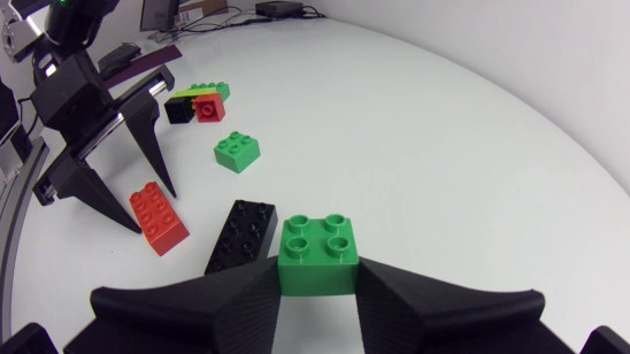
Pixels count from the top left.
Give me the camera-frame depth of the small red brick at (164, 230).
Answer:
17 cm.
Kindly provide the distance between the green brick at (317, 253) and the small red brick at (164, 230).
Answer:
13 cm.
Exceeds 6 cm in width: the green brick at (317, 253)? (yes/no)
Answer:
No.
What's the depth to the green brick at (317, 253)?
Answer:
10 cm.
